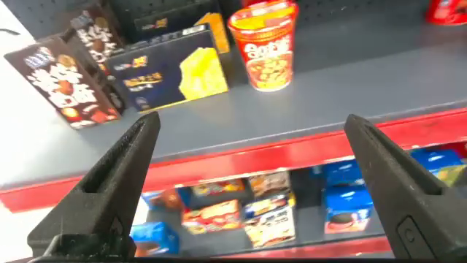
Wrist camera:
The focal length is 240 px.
What is the longest dimension of the dark box located at (54,63)? (in inches) approximately 5.7 inches
